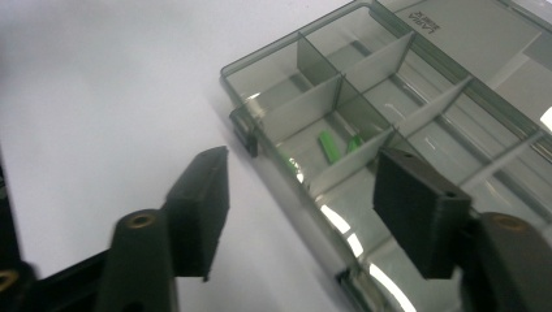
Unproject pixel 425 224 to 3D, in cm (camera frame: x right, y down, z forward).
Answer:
(3.9, 1.8, 7.4)

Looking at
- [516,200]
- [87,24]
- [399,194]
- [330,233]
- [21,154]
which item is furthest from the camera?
[87,24]

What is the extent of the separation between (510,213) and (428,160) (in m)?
0.057

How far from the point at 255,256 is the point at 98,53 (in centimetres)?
23.3

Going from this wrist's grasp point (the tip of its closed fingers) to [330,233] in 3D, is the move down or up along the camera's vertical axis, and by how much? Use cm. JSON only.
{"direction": "down", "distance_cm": 3.5}

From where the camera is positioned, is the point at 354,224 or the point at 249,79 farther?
the point at 249,79

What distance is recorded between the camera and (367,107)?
0.567 feet

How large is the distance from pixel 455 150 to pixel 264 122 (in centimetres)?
13.5

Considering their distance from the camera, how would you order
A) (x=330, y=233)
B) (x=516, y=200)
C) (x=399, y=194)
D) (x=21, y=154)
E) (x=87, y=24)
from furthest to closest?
1. (x=87, y=24)
2. (x=21, y=154)
3. (x=516, y=200)
4. (x=330, y=233)
5. (x=399, y=194)

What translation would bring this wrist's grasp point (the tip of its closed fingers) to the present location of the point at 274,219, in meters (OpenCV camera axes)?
(-0.010, 0.035, 0.073)

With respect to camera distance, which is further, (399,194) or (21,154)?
(21,154)

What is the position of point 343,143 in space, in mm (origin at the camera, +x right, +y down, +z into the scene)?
(49, -9, 204)

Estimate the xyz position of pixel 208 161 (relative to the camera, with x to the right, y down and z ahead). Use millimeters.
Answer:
(-21, 2, 89)

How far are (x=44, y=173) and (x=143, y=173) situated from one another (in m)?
0.078

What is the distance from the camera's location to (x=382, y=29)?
0.803 ft

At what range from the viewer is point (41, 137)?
0.739 ft

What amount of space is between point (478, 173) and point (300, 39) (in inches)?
5.96

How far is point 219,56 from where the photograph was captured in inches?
9.79

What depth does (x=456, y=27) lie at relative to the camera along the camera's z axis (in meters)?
0.241

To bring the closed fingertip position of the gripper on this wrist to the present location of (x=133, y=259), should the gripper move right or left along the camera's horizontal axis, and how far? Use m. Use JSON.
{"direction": "left", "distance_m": 0.037}

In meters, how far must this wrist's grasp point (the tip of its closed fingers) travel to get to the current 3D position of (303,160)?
0.089

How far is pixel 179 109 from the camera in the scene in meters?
0.228

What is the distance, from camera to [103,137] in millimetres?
221

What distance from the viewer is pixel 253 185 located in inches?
7.76

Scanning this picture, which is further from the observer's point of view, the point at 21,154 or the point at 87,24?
the point at 87,24

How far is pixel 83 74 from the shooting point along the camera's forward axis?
25.0 centimetres

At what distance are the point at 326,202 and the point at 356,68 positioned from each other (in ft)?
0.297
